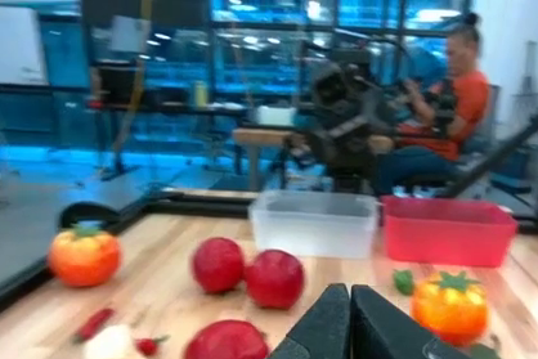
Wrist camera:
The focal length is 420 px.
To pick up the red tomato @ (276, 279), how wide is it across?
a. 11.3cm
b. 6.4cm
b.
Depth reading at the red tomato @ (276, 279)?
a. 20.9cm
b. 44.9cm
b.
